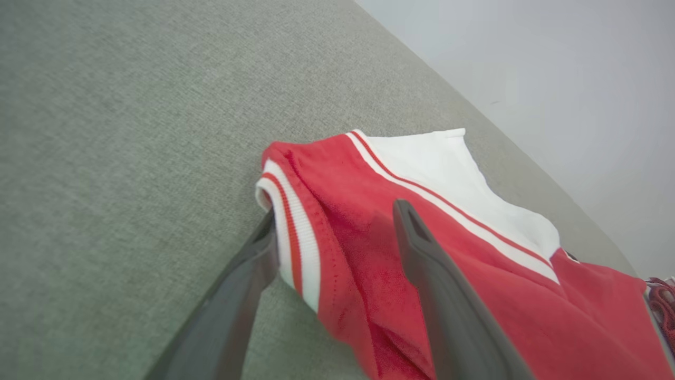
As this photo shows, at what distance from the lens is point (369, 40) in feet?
0.867

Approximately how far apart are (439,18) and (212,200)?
1.843 ft

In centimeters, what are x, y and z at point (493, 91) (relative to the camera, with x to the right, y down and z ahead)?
(32.8, -23.6, 53.7)

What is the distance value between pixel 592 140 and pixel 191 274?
31.00 inches

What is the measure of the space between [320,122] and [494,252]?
128mm

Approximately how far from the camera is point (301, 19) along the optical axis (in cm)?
20.9

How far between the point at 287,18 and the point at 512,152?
0.322m

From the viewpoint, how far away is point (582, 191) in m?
0.636

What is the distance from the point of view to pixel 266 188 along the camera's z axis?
0.111 metres

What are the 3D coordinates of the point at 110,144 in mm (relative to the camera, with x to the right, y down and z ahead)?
(-95, -24, 101)

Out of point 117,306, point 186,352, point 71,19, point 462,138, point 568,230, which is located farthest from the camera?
point 568,230

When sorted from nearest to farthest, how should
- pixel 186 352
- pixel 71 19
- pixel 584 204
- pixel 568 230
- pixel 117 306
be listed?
pixel 186 352
pixel 117 306
pixel 71 19
pixel 568 230
pixel 584 204

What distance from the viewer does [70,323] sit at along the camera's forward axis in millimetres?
81

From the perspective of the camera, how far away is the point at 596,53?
448mm

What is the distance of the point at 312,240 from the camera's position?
0.104 meters

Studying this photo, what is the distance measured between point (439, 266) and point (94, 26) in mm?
189

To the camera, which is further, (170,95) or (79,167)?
(170,95)

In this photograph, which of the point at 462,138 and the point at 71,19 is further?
the point at 462,138

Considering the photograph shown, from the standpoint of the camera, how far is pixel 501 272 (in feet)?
0.421

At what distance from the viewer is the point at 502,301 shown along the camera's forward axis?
0.400 feet

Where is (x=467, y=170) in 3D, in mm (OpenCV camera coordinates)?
(109, -27, 217)

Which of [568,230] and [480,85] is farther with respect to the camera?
[480,85]
